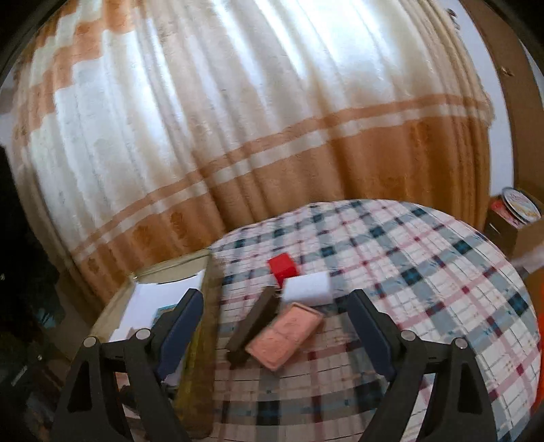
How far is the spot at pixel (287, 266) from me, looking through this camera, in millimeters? 254 millimeters from the camera.
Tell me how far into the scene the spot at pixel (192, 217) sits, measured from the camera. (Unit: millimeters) I'd say 590 millimeters.
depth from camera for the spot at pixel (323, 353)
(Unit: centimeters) It's about 16.4 centimeters away.
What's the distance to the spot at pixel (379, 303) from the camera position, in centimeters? Somewhere near 18.5 centimeters.
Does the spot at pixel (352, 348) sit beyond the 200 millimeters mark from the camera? No.
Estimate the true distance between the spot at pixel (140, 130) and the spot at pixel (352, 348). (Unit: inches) 25.9 inches or so.
